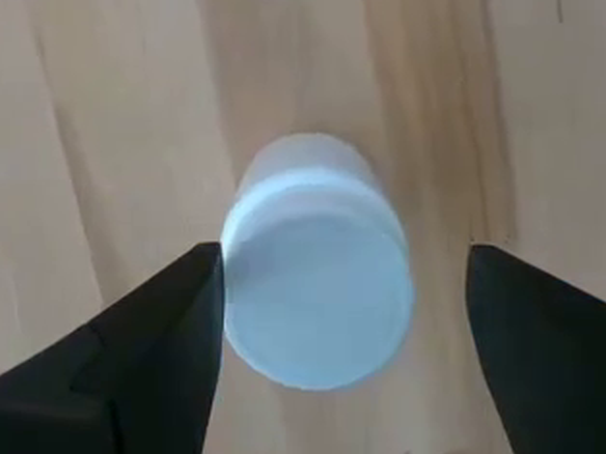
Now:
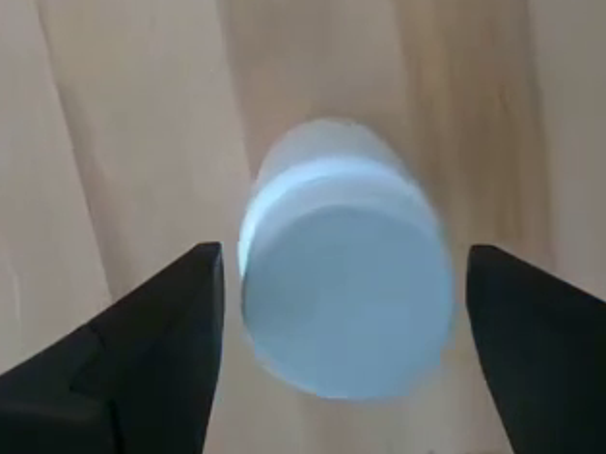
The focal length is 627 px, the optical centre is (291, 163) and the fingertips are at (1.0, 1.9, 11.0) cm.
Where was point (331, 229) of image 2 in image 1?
[305, 234]
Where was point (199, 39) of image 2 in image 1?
[187, 61]
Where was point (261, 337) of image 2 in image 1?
[241, 332]
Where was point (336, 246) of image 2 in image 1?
[309, 253]
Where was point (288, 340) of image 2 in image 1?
[266, 337]
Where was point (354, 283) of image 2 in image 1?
[325, 286]
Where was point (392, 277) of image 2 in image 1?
[360, 280]
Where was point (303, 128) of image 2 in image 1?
[283, 141]
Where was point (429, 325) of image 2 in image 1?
[389, 324]
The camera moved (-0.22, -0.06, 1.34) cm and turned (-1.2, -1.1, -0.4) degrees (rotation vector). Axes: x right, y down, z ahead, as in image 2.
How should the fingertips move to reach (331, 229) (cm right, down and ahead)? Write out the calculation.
Same point in image 1: (305, 234)
Lens distortion: small, but the point shifts too little to triangulate reliably
Depth ≈ 11.9 cm
Right of the camera = (x - centre x) * depth / focal length = (331 - 291) * 11.9 / 627 = 0.8 cm
Down from the camera = (y - centre y) * depth / focal length = (229 - 163) * 11.9 / 627 = 1.3 cm
Offset = (right, down, depth) - fingertips = (0.8, 1.3, 11.9) - (1.0, 1.9, 11.0) = (-0.2, -0.6, 0.9) cm
Between the fingers? maybe
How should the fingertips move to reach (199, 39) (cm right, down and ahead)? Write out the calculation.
Same point in image 1: (187, 61)
Lens distortion: small
With the camera's turn undone = (187, 61) rotated by (1.2, 1.1, 0.4) degrees = (200, 47)
Disparity in y = 47 - 39 = 8 px, too small to triangulate
Depth ≈ 18.5 cm
Right of the camera = (x - centre x) * depth / focal length = (199 - 291) * 18.5 / 627 = -2.7 cm
Down from the camera = (y - centre y) * depth / focal length = (39 - 163) * 18.5 / 627 = -3.7 cm
Offset = (right, down, depth) - fingertips = (-2.7, -3.7, 18.5) - (1.0, 1.9, 11.0) = (-3.7, -5.6, 7.5) cm
Between the fingers? no
